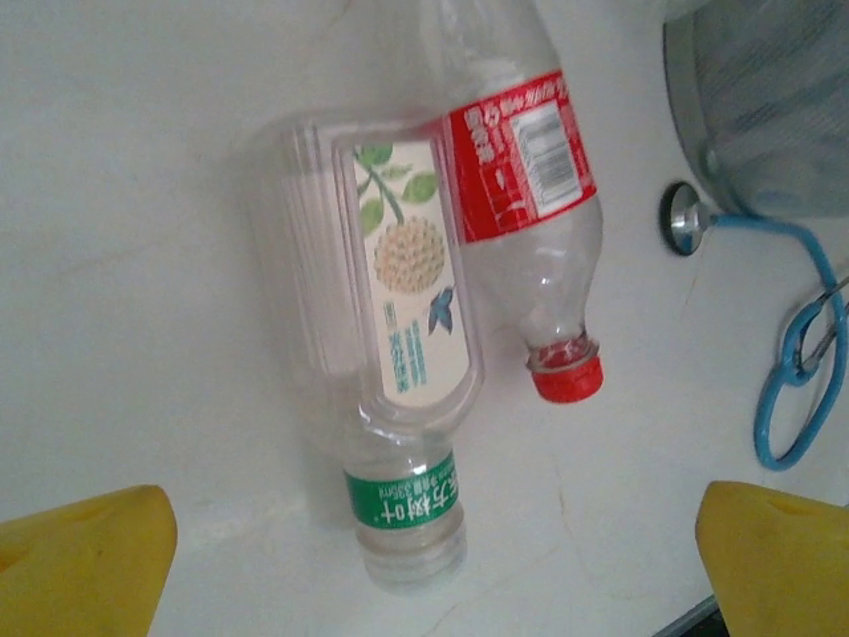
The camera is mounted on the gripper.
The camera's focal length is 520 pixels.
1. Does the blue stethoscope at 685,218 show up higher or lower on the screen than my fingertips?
In the image, the blue stethoscope at 685,218 appears higher than the fingertips.
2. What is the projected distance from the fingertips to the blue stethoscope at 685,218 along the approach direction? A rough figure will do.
It's 24 cm.
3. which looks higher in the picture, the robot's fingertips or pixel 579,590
In the picture, the robot's fingertips appear higher than pixel 579,590.
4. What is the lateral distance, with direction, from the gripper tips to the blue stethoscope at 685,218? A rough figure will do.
15 cm right, roughly.
